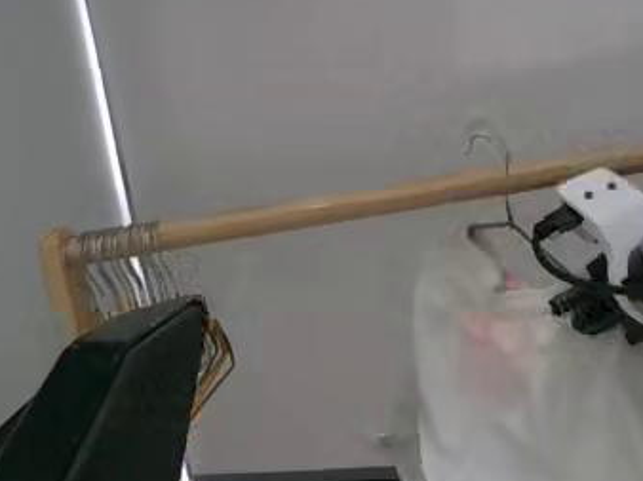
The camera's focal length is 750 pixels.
Comparing the wooden pole at x=345, y=211 and the spot at x=153, y=396, the more distant object is the wooden pole at x=345, y=211.
A straight line from the spot at x=600, y=411 to the wooden pole at x=345, y=211 would be 27 cm long.
Looking through the camera, the spot at x=132, y=337 is about 8 cm away.
Going straight from the spot at x=78, y=284 to the spot at x=153, y=396 covers 68 cm.
Between the spot at x=569, y=455 and the spot at x=78, y=284, the object deeper in the scene is the spot at x=78, y=284.
The image puts the spot at x=600, y=411 at a depth of 54 cm.
Along the camera's viewing axis, the spot at x=453, y=396 is 62 cm out.
Along the camera's viewing axis, the spot at x=465, y=426 is 62 cm out.
